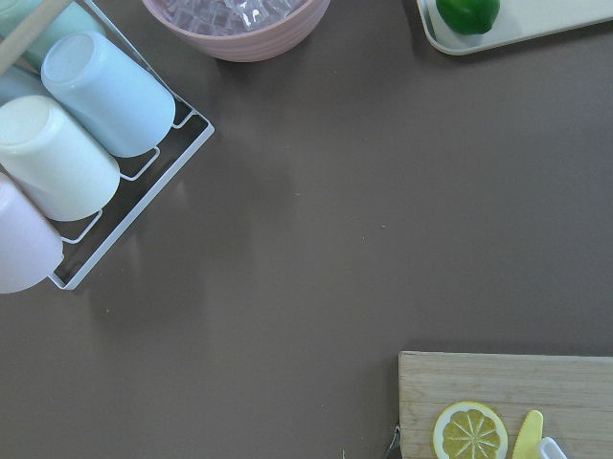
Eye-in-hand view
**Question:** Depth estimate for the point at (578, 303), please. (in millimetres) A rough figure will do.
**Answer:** 389

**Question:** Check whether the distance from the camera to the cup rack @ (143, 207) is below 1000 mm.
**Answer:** Yep

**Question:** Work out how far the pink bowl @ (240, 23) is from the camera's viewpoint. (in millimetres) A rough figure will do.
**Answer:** 415

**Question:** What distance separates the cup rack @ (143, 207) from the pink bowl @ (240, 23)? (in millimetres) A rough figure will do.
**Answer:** 207

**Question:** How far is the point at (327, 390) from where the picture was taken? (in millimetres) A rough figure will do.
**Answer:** 403

